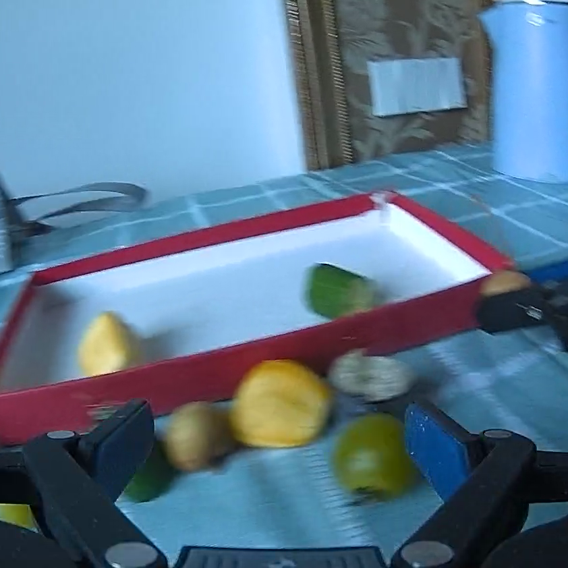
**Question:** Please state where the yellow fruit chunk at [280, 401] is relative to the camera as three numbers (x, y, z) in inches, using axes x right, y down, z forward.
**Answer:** 0.0, 2.0, 8.8

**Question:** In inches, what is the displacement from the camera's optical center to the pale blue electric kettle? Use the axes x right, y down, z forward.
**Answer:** 12.9, -7.8, 20.5

